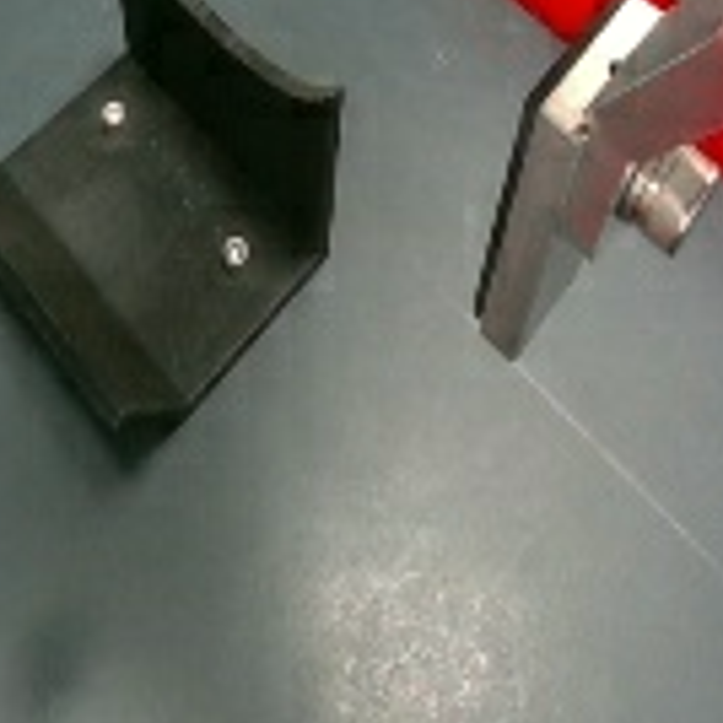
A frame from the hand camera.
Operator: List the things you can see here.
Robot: A black bracket-like part with two screws, a silver metal part with a bolt, some red areas, and a gray surface with a thin light line.
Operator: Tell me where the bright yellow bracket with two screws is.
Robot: The bracket with two screws is black, not yellow, and it's at the upper left.
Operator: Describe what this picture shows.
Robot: A black bracket-like part with two shiny screws sits at the upper left over a smooth gray surface, with a metal gripper-like part at the upper right and bits of red behind it.
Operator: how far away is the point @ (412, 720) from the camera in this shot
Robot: about 281 mm
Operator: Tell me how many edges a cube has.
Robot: A cube has 12 edges.
